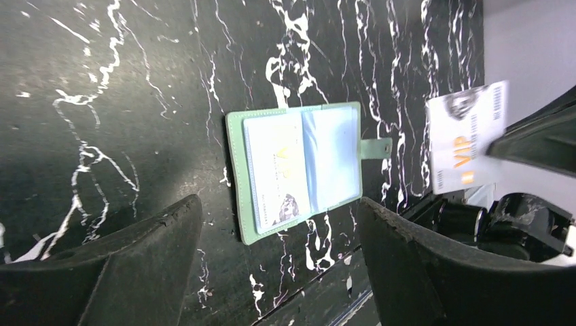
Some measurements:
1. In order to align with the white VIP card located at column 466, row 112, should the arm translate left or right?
Right
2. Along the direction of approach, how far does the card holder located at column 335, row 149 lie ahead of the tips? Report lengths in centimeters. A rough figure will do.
11cm
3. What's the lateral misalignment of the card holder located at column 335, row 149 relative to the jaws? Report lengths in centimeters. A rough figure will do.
5cm to the right
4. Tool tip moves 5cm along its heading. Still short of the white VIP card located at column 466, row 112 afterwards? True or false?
True
